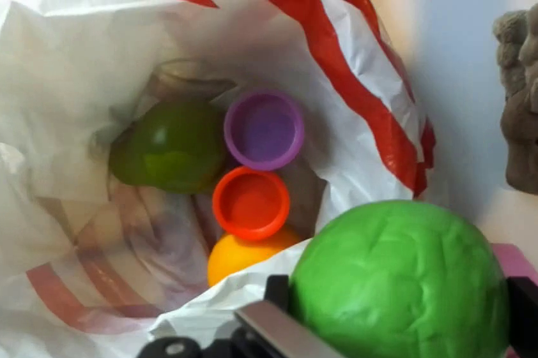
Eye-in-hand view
If you counted objects on each side of the photo's vertical midline, which side's count, right or left, would include the open bag located at [28, 211]?
Answer: Left.
If a sonar at the camera pinged, whose echo would come back last, the round green ball or the red-orange cup located at [250, 204]?
Answer: The red-orange cup.
In the camera's image, would moving the purple cup located at [264, 131] straight to the right head it toward the round green ball?
Answer: Yes.
From the camera's view, which side of the purple cup located at [264, 131] should I push, left or right, to slide it toward the round green ball?
Answer: Left.
If the red-orange cup located at [250, 204] and the round green ball were towed in a line straight toward the camera, would the round green ball be in front?
Answer: Yes.
